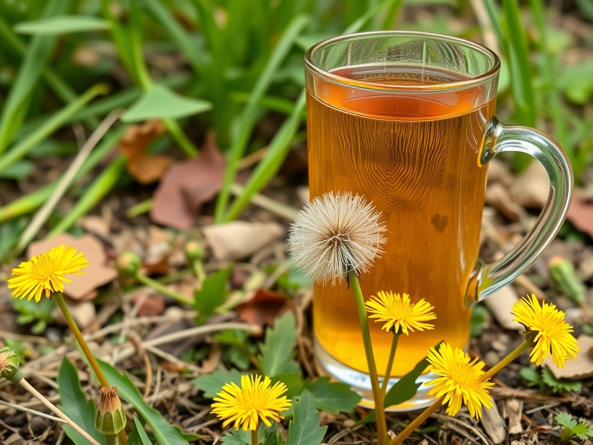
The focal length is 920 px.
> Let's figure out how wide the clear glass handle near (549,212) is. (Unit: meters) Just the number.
0.038
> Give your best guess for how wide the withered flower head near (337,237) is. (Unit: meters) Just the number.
0.034
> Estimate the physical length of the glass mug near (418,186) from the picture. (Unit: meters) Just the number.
0.138
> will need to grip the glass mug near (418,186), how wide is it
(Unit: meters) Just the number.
0.096
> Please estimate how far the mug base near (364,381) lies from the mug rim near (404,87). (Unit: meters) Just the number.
0.123
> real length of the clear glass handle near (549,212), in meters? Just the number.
0.066
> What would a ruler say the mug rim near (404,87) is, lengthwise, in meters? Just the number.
0.068
